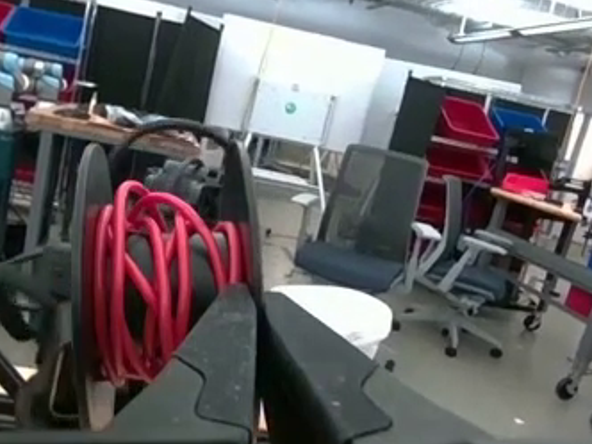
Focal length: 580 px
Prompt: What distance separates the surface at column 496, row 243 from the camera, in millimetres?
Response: 3756 mm

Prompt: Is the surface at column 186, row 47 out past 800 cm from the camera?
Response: No

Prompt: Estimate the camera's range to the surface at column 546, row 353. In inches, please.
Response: 160.0 in

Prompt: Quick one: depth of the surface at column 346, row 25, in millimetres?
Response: 5396 mm

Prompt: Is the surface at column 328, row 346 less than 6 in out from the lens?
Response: Yes

